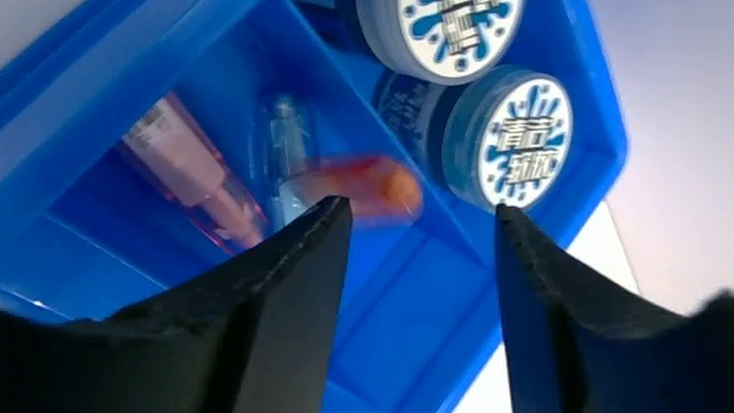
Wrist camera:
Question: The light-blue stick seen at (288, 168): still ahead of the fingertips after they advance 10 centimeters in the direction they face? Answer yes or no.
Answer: No.

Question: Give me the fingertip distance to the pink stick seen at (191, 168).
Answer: 9.7 centimeters.

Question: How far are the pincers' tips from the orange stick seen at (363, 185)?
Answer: 5.2 centimeters.

